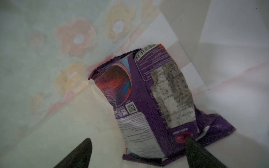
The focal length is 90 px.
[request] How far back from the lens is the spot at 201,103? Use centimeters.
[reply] That's 17.6 centimeters.
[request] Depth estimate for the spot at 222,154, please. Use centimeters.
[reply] 12.4 centimeters, roughly.
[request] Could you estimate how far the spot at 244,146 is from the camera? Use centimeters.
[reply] Looks like 11.6 centimeters.
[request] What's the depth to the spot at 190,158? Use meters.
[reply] The camera is 0.082 meters from the spot at 190,158.
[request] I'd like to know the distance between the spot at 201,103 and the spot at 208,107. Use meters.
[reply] My estimate is 0.012 meters.
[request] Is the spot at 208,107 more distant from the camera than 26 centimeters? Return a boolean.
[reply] False
